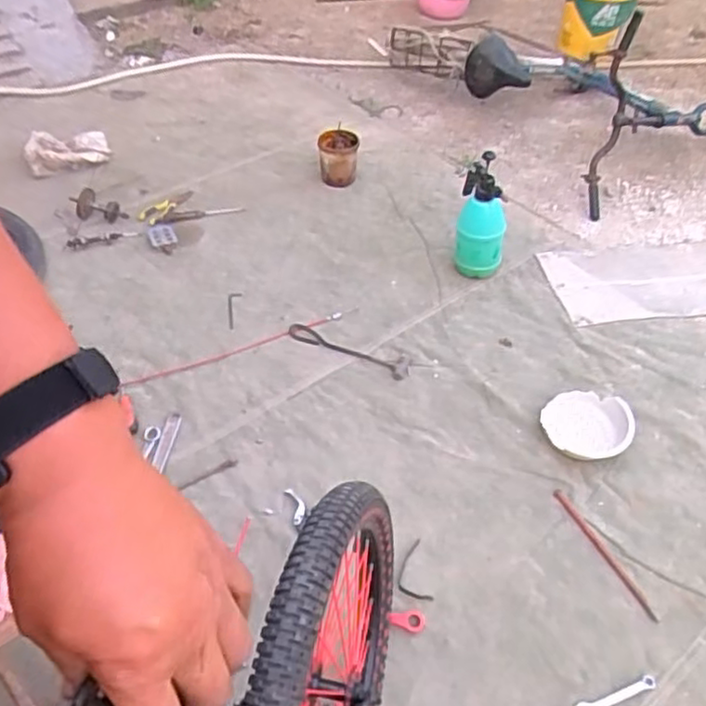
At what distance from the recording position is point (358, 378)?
148.8 centimetres

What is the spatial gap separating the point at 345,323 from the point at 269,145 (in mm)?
778

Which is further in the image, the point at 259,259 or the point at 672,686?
the point at 259,259

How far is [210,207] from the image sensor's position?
1.904 metres

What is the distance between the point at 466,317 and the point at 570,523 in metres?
0.532

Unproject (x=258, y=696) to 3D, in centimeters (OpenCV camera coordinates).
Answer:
(-8.6, 31.3, 62.1)

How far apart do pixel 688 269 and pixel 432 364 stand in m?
0.712

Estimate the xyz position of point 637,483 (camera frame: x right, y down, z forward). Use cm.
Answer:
(54.7, 25.1, 130.8)

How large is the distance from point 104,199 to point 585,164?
1360mm

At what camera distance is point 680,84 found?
215.2 cm

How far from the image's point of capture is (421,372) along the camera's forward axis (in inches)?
59.19

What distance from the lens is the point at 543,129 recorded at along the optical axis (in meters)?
2.099

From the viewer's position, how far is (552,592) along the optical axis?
3.836 ft

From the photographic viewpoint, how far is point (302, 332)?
5.217ft

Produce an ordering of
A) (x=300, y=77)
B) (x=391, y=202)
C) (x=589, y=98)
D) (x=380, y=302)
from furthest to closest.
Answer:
1. (x=300, y=77)
2. (x=589, y=98)
3. (x=391, y=202)
4. (x=380, y=302)

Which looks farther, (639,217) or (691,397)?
(639,217)

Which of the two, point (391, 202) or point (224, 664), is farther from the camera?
point (391, 202)

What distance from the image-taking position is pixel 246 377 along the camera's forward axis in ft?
4.906

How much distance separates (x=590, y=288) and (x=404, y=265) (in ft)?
1.512

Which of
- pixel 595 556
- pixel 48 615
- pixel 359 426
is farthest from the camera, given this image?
pixel 359 426

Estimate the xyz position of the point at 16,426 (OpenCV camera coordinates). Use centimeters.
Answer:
(-13.4, 2.9, 27.1)

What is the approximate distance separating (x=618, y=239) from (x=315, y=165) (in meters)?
0.851

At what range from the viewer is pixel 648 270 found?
5.510ft
